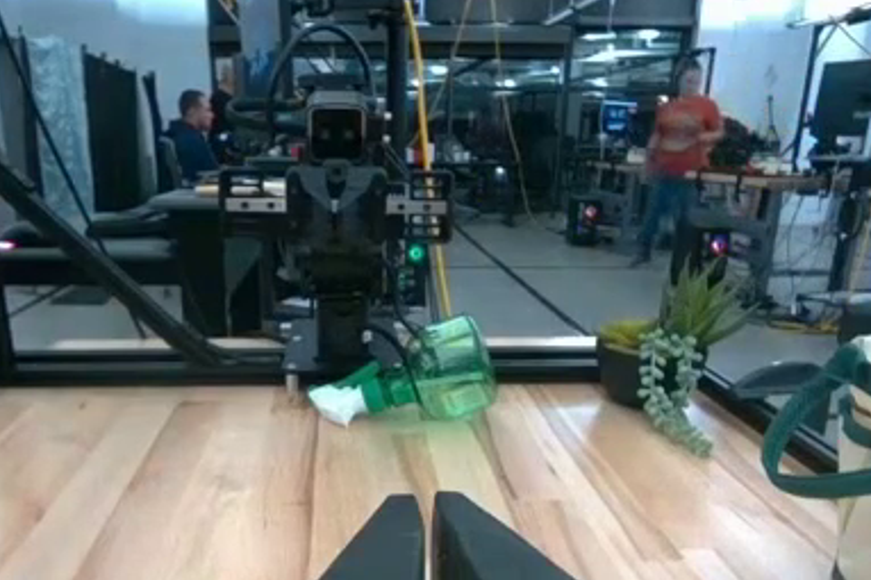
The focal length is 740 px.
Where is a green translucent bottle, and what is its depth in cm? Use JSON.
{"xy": [442, 380], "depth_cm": 67.6}
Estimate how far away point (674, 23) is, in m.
5.183
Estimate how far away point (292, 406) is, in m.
0.709
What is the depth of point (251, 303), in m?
1.488
